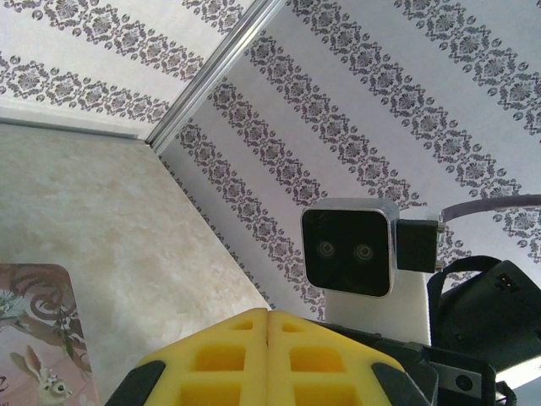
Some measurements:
Measured point to point, the surface at (192, 145) and the surface at (129, 115) are 16.1 cm apart.
Relative to the camera, the surface at (113, 333) sits at a depth of 41.9 cm.
The estimated depth of the surface at (192, 145) from the camera is 83.4 cm.
In camera coordinates, the surface at (404, 106) has a depth of 63.9 cm.
The surface at (188, 184) is at a depth of 84.6 cm.
The range from the camera to the surface at (230, 239) is 81.2 cm.
